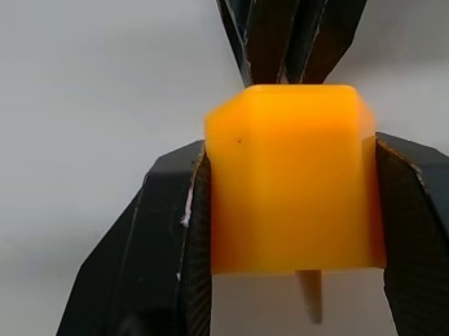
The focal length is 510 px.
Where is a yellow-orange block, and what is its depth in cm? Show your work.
Pixel: (293, 176)
Opposite edges: (289, 85), (299, 272)
Apparent span = sqrt((299 - 289)^2 + (272 - 85)^2) = 187 px
Real span ≈ 3.0 cm
Depth = focal length * real span / apparent span = 510 * 3.0 / 187 = 8.2 cm
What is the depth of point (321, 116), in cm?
8.3
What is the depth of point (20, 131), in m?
0.107
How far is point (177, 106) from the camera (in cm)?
10.9
